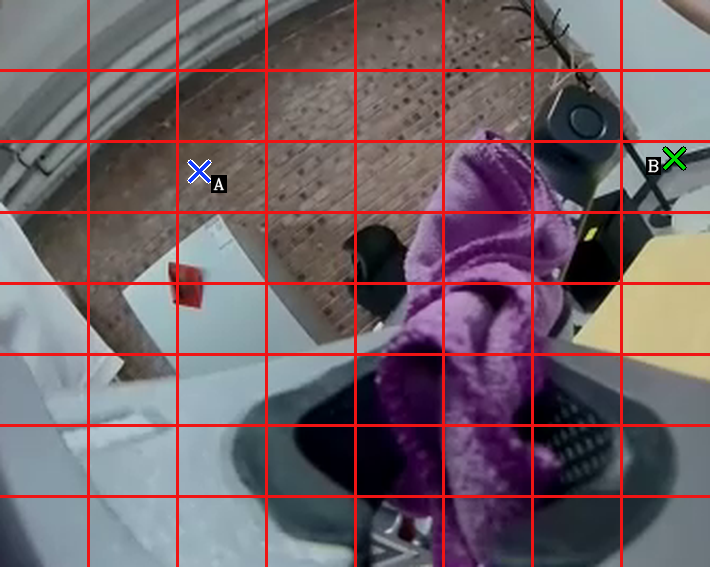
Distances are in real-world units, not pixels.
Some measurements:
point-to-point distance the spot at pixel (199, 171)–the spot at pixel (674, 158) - 11.0 feet
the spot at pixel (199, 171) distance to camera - 6.0 feet
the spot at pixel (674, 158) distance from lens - 5.0 feet
